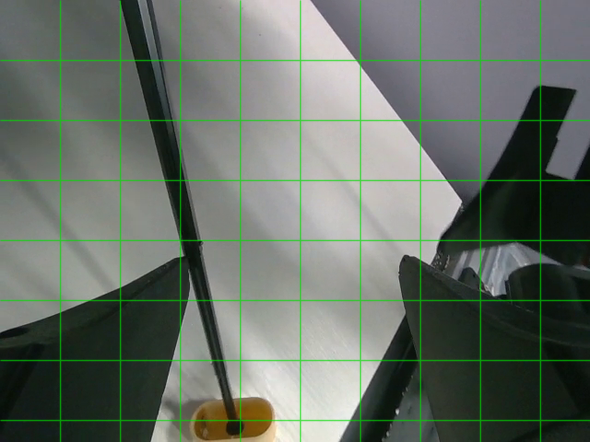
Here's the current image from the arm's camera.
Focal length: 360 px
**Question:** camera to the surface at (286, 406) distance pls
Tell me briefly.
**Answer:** That's 0.289 m.

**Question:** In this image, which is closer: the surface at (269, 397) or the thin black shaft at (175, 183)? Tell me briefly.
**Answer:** Closer: the thin black shaft at (175, 183)

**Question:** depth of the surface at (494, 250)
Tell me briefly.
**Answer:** Close to 0.609 m.

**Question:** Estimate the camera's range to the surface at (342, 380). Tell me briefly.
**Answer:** I'd estimate 0.331 m.

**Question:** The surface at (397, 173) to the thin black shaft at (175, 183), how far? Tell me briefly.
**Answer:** Close to 0.459 m.

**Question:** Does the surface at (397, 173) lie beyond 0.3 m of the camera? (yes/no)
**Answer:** Yes

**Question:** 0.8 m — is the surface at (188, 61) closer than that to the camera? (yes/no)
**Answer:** Yes

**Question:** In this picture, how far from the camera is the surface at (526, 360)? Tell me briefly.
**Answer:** Roughly 0.066 m from the viewpoint.

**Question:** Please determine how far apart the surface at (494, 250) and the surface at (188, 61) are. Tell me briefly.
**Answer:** Looks like 0.551 m.

